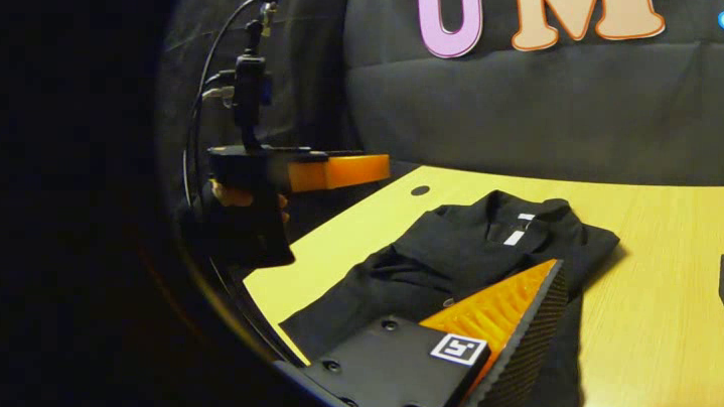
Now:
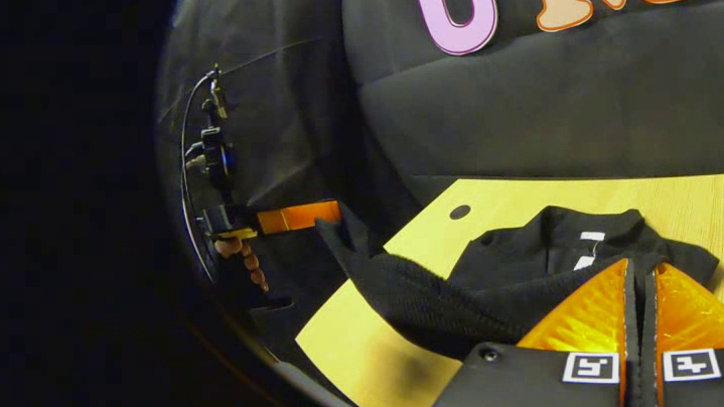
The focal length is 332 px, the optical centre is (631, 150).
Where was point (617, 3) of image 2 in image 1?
[578, 35]
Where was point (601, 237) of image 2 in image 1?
[534, 217]
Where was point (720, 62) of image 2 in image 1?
[651, 92]
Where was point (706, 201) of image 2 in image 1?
[622, 204]
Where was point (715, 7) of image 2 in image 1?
[654, 47]
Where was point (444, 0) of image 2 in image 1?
[440, 8]
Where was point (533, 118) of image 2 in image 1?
[494, 121]
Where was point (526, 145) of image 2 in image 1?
[484, 143]
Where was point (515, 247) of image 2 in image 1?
[463, 219]
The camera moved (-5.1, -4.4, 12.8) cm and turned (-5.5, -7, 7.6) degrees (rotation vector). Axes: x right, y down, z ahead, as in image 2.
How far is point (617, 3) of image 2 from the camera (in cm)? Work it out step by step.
Same point in image 1: (578, 35)
Lens distortion: too large to triangulate
Depth by eye ≈ 53.9 cm
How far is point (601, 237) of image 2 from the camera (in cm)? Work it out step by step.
Same point in image 1: (534, 217)
Lens distortion: too large to triangulate
Depth by eye ≈ 49.6 cm
